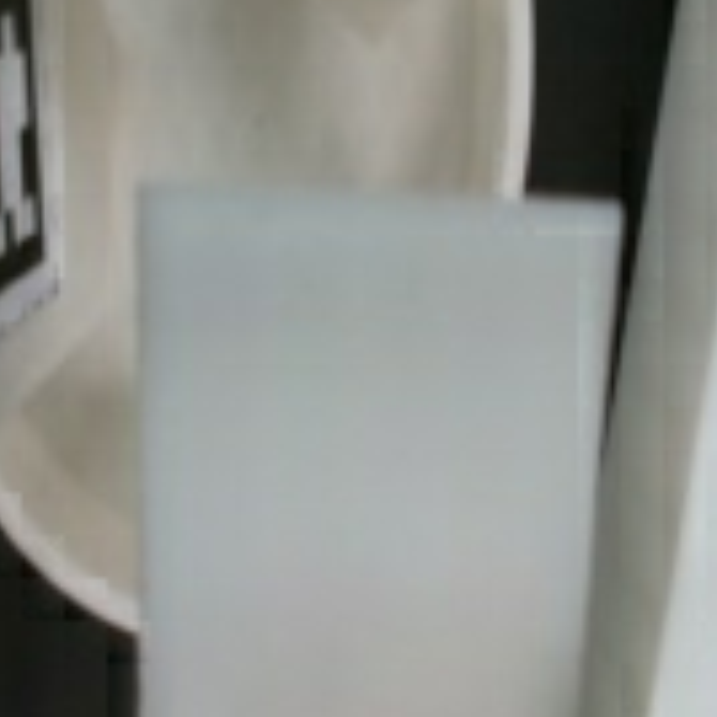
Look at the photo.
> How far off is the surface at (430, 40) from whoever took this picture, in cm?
16.0 centimeters.
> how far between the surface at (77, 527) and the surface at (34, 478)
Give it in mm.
9 millimeters.
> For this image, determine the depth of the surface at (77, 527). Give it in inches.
5.8 inches.
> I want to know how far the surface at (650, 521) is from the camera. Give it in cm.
15.8 centimeters.
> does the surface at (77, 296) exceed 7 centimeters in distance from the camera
Yes.
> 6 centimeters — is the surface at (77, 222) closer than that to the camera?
No.
